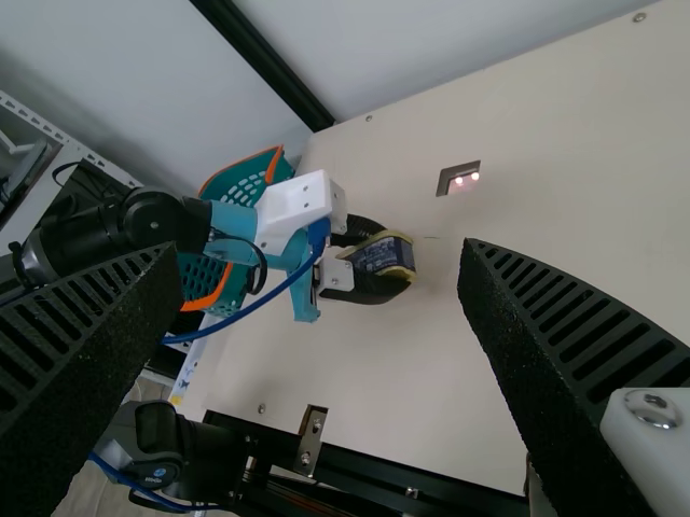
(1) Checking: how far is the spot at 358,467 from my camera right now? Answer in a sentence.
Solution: The image puts the spot at 358,467 at a depth of 18.7in.
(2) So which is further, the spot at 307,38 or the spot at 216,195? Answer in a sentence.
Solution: Looking at the spot at 307,38 and the spot at 216,195, the one further back is the spot at 216,195.
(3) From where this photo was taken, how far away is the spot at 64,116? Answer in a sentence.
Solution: The distance between the camera and the spot at 64,116 comes out to 49.5in.
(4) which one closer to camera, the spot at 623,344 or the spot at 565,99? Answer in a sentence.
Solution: Of the spot at 623,344 and the spot at 565,99, nearest the camera position is the spot at 623,344.
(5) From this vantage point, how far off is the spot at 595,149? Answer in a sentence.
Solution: The estimated depth of the spot at 595,149 from the camera is 19.2in.
